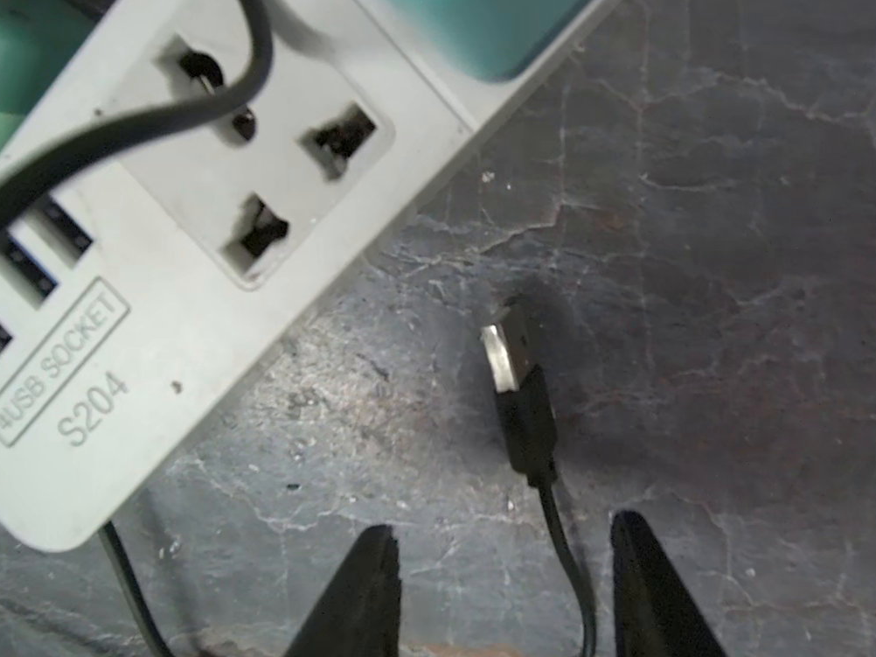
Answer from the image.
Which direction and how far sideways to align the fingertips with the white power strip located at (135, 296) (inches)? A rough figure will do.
Probably 2 inches to the left.
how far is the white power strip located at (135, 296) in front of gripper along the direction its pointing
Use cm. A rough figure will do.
About 2 centimeters along the axis.
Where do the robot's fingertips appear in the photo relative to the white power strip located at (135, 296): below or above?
The robot's fingertips appear below the white power strip located at (135, 296) in the photo.
